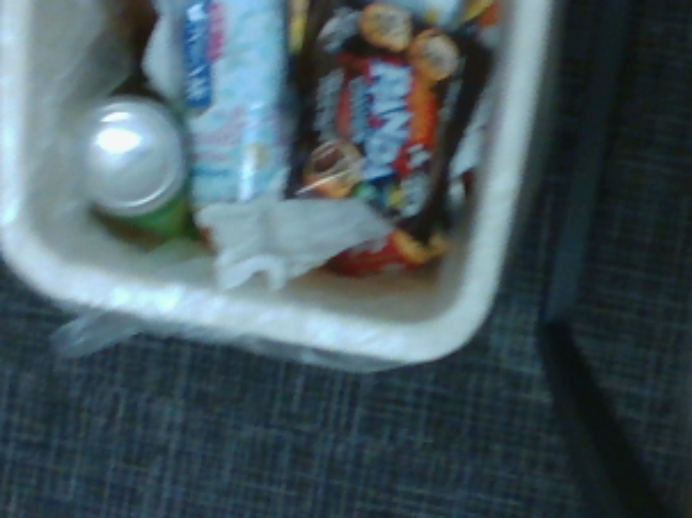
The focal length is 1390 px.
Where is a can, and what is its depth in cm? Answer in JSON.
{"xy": [234, 3], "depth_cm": 65.9}
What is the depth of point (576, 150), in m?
0.952
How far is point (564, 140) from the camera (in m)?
0.975
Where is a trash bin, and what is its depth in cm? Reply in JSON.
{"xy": [56, 60], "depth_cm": 62.0}
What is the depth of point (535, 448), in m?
1.002
